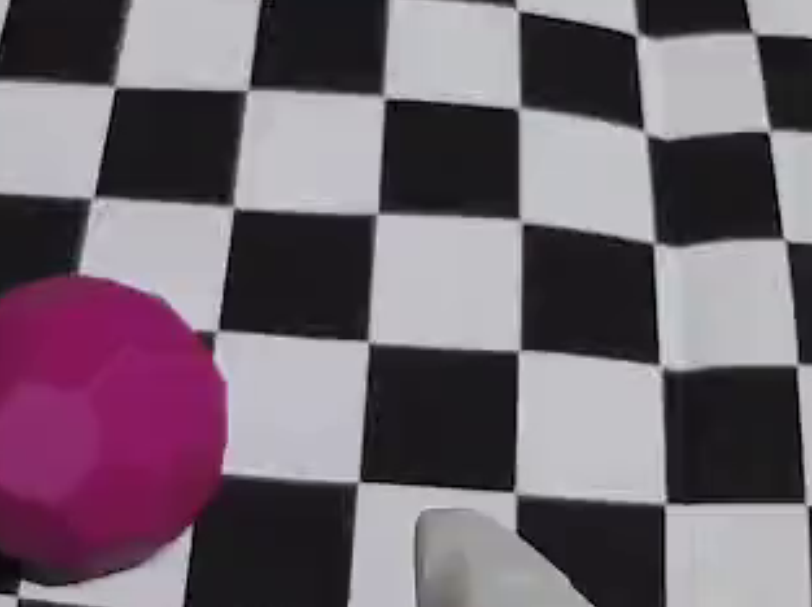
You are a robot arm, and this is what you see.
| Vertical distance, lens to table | 16.6 centimetres |
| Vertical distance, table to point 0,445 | 2.9 centimetres |
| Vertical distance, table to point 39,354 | 3.2 centimetres |
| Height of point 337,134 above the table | 0.0 centimetres |
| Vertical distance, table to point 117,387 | 3.2 centimetres |
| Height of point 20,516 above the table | 2.3 centimetres |
